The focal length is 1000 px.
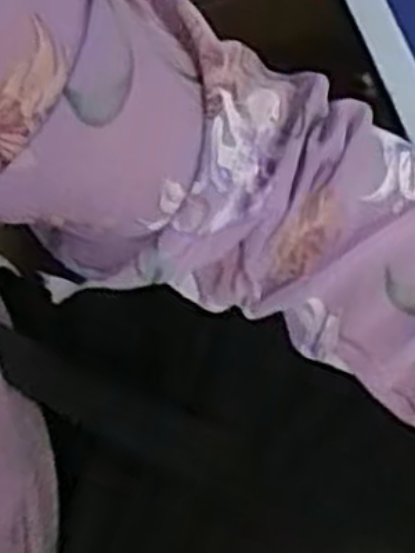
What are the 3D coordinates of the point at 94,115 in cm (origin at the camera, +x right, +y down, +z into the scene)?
(-3.2, -4.7, 28.9)

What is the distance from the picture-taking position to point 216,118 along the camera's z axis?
321 mm

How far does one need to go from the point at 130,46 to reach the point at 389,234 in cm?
11.1

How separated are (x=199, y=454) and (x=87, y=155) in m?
0.271

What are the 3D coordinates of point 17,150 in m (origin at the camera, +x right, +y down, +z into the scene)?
(-0.053, -0.036, 0.285)

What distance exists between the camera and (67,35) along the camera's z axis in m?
0.282

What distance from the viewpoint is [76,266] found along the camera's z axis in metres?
0.387

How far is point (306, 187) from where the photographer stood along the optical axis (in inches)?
13.88

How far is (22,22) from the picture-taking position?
0.890 feet

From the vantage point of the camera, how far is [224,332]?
0.624 metres

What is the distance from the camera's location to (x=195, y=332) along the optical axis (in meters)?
0.619

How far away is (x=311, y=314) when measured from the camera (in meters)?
0.372

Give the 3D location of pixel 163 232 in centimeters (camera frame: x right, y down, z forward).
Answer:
(-1.4, -1.5, 33.8)

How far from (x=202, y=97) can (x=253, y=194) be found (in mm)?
43

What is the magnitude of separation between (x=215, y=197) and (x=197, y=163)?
0.014 meters

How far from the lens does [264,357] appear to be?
0.622 m
